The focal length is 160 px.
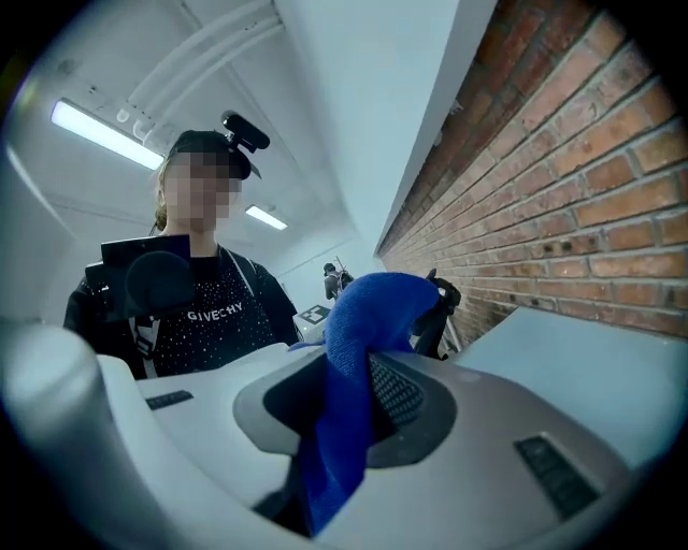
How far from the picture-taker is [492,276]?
0.547 m

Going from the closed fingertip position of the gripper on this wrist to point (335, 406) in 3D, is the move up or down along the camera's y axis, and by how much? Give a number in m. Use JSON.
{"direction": "down", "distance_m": 0.033}

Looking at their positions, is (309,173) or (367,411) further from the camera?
(309,173)

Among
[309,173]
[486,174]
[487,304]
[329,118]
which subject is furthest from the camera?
[309,173]

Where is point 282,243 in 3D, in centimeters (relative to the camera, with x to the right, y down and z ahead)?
(-203.2, -84.6, 497.7)

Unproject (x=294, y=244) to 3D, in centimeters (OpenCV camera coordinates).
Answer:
(-159.4, -78.3, 485.8)

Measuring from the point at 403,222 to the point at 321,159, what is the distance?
195.9 cm

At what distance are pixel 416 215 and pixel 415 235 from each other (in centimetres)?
23.6

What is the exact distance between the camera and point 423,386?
0.057m

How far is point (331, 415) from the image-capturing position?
83 millimetres

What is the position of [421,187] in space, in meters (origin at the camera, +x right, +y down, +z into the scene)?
(0.403, -0.436, 0.762)

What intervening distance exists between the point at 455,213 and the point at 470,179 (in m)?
0.198

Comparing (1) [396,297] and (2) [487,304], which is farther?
(2) [487,304]

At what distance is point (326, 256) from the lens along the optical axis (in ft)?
15.368

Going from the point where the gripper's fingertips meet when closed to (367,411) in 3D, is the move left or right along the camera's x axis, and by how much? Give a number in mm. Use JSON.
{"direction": "right", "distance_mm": 21}

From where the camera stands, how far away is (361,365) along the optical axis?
0.094 meters

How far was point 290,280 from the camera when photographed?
4973mm

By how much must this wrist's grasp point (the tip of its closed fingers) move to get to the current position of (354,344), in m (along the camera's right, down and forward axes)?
(0.012, -0.006, -0.010)

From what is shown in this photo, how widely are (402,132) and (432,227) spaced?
1.909 feet

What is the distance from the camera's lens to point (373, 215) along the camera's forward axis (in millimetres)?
1574

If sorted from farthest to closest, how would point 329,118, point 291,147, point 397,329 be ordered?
point 291,147
point 329,118
point 397,329

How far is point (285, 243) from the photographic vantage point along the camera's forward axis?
496.2cm

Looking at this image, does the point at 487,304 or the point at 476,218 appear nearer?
the point at 476,218

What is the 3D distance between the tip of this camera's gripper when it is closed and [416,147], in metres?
0.629

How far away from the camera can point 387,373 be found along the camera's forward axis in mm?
77

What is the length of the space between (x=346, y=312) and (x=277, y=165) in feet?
9.255

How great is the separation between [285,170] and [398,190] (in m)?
2.326
